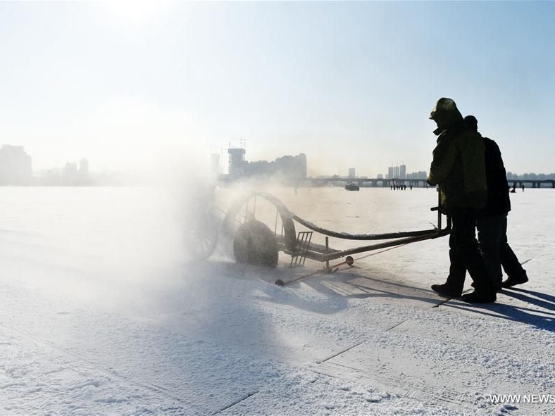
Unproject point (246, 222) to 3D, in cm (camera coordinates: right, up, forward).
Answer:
(-54, -27, 774)

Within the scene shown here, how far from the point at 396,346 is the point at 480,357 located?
69 centimetres

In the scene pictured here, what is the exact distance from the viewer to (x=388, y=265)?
26.3 feet

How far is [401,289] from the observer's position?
6.08 metres

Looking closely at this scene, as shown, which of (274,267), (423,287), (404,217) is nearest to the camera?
(423,287)

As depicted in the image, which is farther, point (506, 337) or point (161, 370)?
point (506, 337)

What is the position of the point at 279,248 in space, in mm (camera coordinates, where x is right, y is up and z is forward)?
(44, -718, 7628)

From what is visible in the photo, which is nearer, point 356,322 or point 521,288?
point 356,322

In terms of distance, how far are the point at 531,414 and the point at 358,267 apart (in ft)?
16.3

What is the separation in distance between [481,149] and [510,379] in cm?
298

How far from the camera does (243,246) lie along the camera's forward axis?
7.76 m

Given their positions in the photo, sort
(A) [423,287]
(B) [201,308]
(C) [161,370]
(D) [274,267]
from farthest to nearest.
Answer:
(D) [274,267], (A) [423,287], (B) [201,308], (C) [161,370]

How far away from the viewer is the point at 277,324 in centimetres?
456

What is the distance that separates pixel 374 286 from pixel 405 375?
298 cm

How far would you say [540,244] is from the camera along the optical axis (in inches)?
412

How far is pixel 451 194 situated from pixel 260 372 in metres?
3.40

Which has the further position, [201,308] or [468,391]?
[201,308]

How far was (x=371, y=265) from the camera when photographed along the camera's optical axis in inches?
317

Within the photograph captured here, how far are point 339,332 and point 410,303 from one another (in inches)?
57.2

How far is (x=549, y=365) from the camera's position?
346cm

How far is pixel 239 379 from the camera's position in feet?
10.6

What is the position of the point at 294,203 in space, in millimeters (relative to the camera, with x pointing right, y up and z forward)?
(961, 262, 24181)

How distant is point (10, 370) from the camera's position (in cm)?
352
